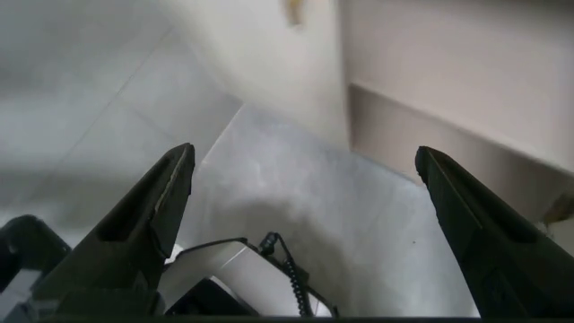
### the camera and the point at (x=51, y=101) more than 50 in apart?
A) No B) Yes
A)

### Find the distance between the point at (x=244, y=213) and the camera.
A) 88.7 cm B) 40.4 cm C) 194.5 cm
A)

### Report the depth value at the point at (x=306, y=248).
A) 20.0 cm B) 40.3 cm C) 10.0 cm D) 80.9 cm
D)

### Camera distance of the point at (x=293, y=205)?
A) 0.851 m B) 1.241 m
A)

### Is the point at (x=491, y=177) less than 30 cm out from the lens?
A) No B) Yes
A)

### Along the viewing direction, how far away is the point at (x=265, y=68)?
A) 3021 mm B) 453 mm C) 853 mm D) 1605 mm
B)

